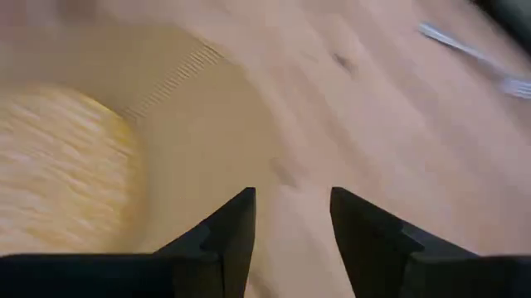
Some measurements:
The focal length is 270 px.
Q: Suppose you drive the end effector forward by 14 inches. Would you still come up short of the silver fork? Return a boolean.
A: false
Q: Report the horizontal and vertical correction that brings the gripper in line with the silver fork. Round it. Reply in plain English.
A: Translate 12 inches to the right and 1 inch up.
